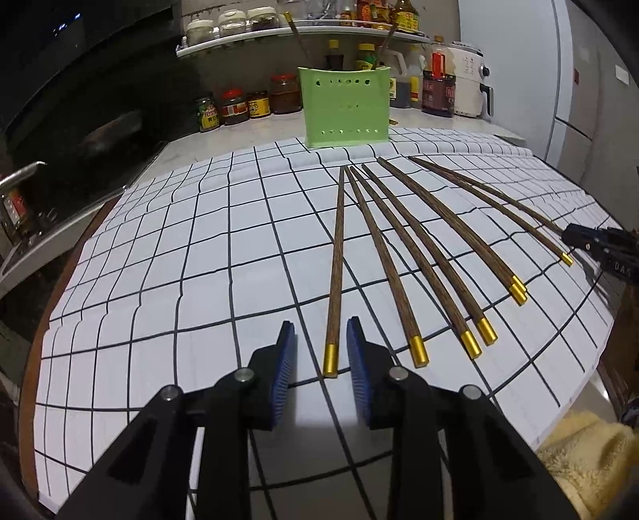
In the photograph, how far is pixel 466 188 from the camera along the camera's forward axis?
0.792 feet

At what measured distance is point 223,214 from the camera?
22.6 cm

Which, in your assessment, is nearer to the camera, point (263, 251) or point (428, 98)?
point (263, 251)

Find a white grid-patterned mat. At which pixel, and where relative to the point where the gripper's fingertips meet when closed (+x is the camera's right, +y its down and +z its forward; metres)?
(160,280), offset (-0.125, -0.026, 0.036)

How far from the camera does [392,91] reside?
0.65 meters

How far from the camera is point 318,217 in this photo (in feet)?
0.69

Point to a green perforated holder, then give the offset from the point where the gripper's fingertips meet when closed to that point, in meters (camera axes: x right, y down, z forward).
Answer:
(344, 106), offset (0.039, -0.278, 0.178)

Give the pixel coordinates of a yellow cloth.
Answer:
(591, 460)

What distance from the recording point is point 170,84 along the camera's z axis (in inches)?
19.77

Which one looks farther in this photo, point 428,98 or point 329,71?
point 428,98

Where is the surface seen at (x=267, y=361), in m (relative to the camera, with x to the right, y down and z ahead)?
(-0.019, 0.033, 0.083)

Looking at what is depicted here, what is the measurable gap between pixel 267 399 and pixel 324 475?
0.179 feet

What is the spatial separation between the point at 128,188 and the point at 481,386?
579 mm

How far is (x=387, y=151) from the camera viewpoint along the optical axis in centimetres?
31.3

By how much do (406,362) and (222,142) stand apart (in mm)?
567

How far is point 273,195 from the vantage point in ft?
0.81

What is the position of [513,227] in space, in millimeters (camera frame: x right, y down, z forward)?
(194, -41, 186)

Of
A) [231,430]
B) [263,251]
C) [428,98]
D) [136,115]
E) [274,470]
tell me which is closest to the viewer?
[231,430]

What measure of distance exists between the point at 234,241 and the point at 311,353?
11.8cm

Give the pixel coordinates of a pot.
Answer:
(112, 132)

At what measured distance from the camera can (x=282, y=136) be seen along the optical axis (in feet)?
1.47
